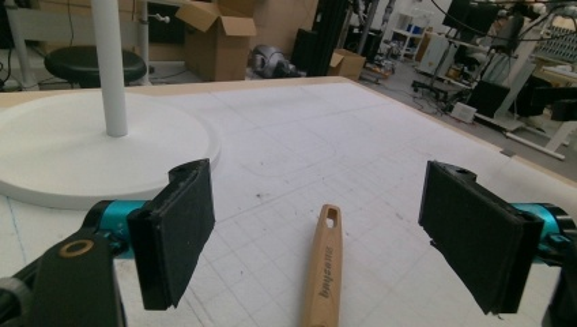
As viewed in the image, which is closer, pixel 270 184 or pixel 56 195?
pixel 56 195

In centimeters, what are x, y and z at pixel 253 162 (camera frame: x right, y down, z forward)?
(-3.9, -0.1, 33.0)

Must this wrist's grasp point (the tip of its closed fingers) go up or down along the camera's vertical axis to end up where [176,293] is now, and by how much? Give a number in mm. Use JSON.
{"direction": "down", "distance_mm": 24}

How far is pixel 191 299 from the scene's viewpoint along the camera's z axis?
18.3cm

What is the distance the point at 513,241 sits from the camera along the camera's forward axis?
6.3 cm

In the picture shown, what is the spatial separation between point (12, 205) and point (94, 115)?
0.447ft

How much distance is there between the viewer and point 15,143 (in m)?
0.253

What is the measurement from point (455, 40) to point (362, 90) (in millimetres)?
3479

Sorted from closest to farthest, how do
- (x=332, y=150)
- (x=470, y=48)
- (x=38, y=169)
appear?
(x=38, y=169)
(x=332, y=150)
(x=470, y=48)

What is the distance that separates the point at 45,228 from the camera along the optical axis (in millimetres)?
202

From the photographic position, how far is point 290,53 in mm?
3351

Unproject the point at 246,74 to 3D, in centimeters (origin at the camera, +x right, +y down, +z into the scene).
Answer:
(-36.0, -76.6, 254.2)

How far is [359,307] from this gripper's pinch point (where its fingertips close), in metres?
0.135

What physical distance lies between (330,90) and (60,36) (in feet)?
5.583

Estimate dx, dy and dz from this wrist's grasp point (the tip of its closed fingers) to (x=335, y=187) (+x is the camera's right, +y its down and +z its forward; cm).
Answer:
(4.1, 1.9, 21.0)

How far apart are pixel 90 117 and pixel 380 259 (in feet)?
1.064

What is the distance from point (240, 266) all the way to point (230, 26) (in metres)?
2.123

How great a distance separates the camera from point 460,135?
0.576 metres

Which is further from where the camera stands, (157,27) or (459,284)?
(157,27)

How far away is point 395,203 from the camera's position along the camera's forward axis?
322 millimetres

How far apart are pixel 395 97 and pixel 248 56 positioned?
5.590 ft

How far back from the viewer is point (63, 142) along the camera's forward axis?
269 mm

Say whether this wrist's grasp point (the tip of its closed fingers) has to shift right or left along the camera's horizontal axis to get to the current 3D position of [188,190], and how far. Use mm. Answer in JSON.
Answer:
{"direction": "left", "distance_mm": 37}

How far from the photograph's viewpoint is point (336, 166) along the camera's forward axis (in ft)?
1.190

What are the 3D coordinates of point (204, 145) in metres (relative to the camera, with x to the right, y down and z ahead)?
(-0.091, -0.020, 0.320)

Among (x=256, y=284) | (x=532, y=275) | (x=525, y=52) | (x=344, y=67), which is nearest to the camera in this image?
(x=256, y=284)
